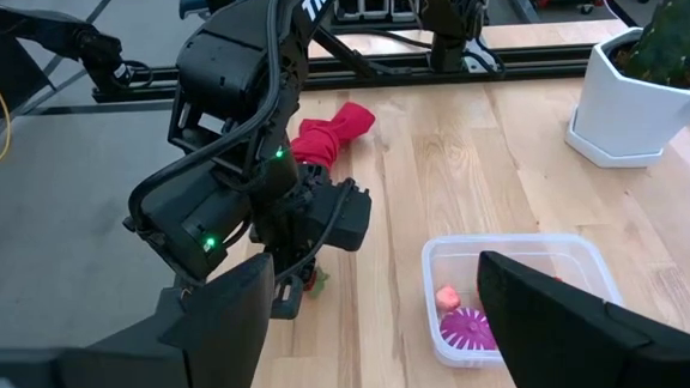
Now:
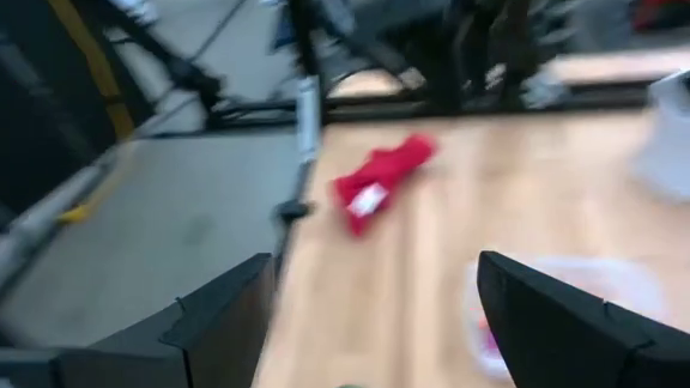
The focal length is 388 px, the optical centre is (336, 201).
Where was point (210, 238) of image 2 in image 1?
[120, 227]
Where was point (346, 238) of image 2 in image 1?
hidden
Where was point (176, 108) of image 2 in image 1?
[73, 77]
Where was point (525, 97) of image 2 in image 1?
[454, 66]
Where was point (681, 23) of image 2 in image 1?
[577, 0]
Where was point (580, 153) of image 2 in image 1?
[514, 122]
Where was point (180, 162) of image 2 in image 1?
[77, 141]
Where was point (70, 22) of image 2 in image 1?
out of view
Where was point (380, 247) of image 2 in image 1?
hidden
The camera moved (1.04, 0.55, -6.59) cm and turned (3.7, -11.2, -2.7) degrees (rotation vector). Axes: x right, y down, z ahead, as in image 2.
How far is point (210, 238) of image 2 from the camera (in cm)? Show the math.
Same point in image 1: (120, 227)
Lens distortion: small
Corrected for the turn = (120, 227) rotated by (-3.7, 11.2, 2.7) degrees = (208, 241)
Shift in y = 241 − 238 = 3 px, too small to triangulate
Estimated depth ≈ 174.3 cm
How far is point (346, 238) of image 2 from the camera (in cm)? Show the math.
Same point in image 1: hidden, so can't triangulate
Estimated depth ≈ 59.0 cm
